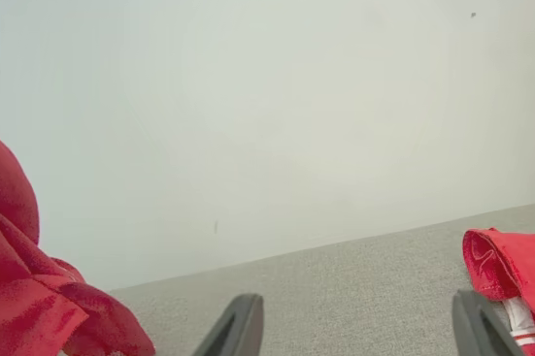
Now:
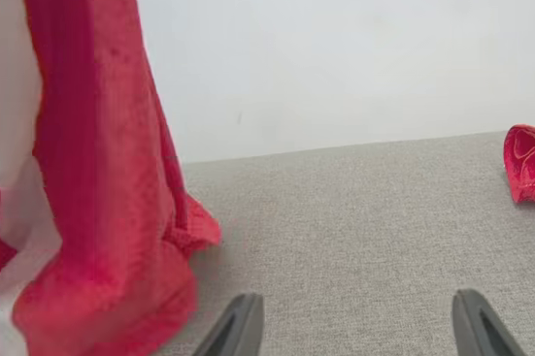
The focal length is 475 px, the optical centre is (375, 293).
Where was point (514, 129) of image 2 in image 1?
[469, 232]
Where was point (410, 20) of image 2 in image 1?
[367, 124]
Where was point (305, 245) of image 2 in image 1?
out of view
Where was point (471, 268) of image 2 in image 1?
out of view
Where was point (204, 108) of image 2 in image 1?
[182, 220]
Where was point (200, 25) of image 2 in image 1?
[173, 148]
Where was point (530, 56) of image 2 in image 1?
[483, 143]
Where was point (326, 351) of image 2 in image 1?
out of view
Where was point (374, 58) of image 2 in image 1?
[338, 160]
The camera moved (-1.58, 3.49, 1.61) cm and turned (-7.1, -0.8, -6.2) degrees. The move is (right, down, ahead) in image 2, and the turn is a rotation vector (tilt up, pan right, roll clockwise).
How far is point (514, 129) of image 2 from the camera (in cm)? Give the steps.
In image 1: (469, 232)
Lens distortion: small
With the camera's turn undone = (469, 232) rotated by (7.1, 0.8, 6.2) degrees = (488, 182)
Parallax in y = 182 - 129 = 53 px
Pixels from centre = 182 - 293 = -111 px
Depth = (focal length * move down - pixels from centre * move ahead) / parallax = (475 * 3.49 - (-111) * 1.61) / 53 = (1657.75 - (-178.71)) / 53 = 1836.46 / 53 = 34.7 cm
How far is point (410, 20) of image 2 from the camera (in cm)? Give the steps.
In image 1: (367, 124)
Lens distortion: small
With the camera's turn undone = (367, 124) rotated by (7.1, 0.8, 6.2) degrees = (396, 55)
Parallax in y = 55 - 20 = 35 px
Pixels from centre = 55 - 293 = -238 px
Depth = (focal length * move down - pixels from centre * move ahead) / parallax = (475 * 3.49 - (-238) * 1.61) / 35 = (1657.75 - (-383.18)) / 35 = 2040.93 / 35 = 58.3 cm
